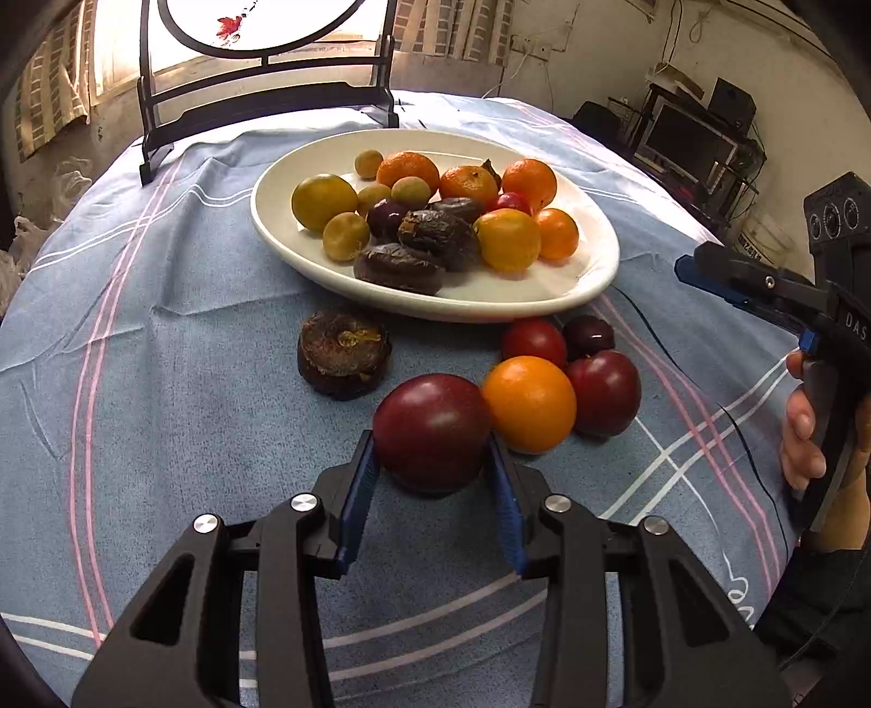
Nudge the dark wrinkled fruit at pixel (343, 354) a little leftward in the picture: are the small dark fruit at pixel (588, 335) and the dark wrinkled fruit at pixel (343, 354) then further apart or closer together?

further apart

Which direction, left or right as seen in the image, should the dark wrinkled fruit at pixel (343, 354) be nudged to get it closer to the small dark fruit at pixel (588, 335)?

right

